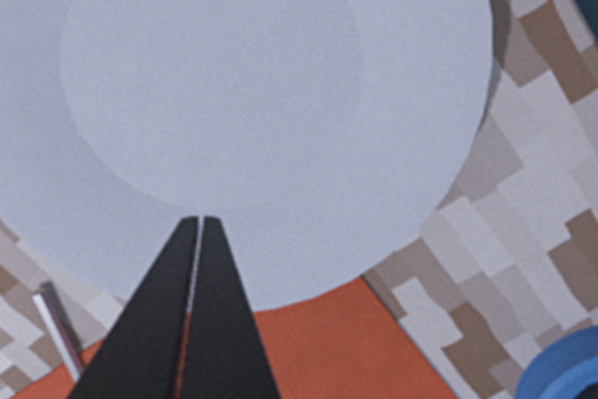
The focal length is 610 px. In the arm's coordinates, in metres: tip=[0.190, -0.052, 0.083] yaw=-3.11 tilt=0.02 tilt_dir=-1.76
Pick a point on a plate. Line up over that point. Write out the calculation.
Plate: pixel (209, 34)
Spot straight below the gripper: (223, 65)
Error right in the picture ≈ -0.006 m
Error up in the picture ≈ 0.013 m
Picture right, in the arm's axes = (cos(yaw), sin(yaw)) = (cos(-3.11), sin(-3.11)) = (-1.000, -0.032)
Picture up, in the arm's axes = (-sin(yaw), cos(yaw)) = (0.032, -1.000)
Move = error right × picture right + error up × picture up = -0.006 × (-1.000, -0.032) + 0.013 × (0.032, -1.000) = (0.006, -0.013) m
Target = tip + move = (0.190, -0.052) + (0.006, -0.013) = (0.196, -0.065) m
Length of the move = √(0.006² + (-0.013)²) = 0.014 m
Lined up before the move (within 0.02 m)? 0.014 < 0.02, so yes
